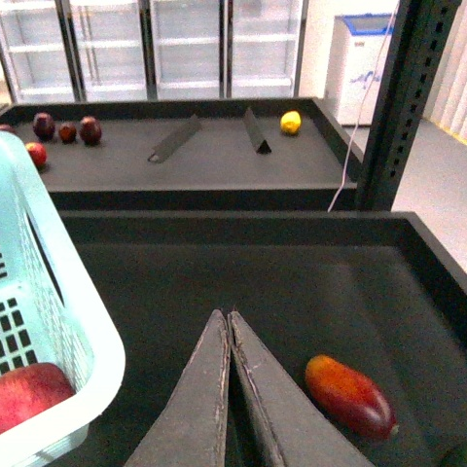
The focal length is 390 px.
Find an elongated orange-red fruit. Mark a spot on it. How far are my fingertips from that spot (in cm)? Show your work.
Where the fingertips would meet: at (224, 325), depth ~ 10.0 cm
Elongated orange-red fruit: at (349, 394), depth ~ 47.1 cm
Forward = object depth - fingertip depth = 47.1 - 10.0 = 37.1 cm
Right of the fingertips ~ 18.3 cm
Down from the fingertips ~ 16.9 cm
Distance = sqrt(forward**2 + right**2 + down**2) = sqrt(37.1**2 + 18.3**2 + 16.9**2) = 44.7 cm
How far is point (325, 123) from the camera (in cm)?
127.6
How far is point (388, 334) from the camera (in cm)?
60.8
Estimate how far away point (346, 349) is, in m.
0.58
